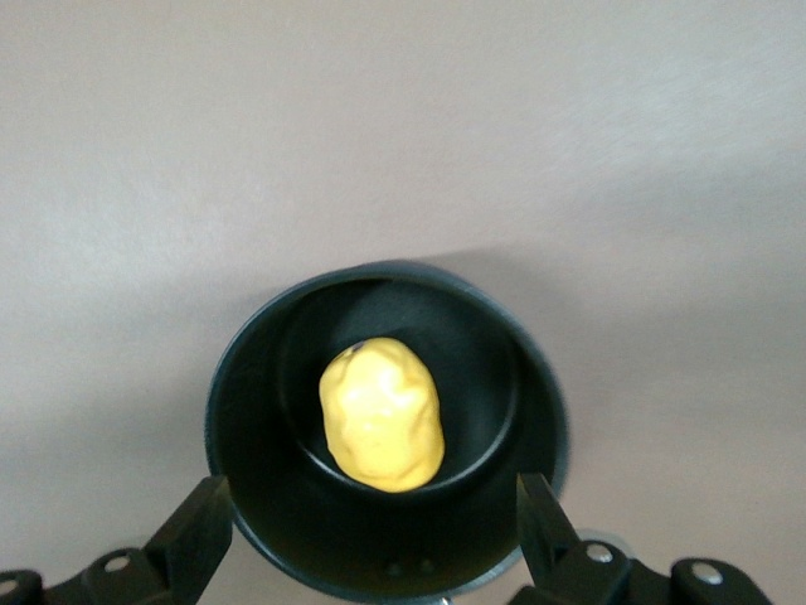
the pot @ (x=251, y=416) horizontal side vs hand: left
TCP to the pot @ (x=251, y=416) along tool axis (cm): 10.9
fingers to the potato @ (x=382, y=412) forward along the tool axis (cm): 8.6
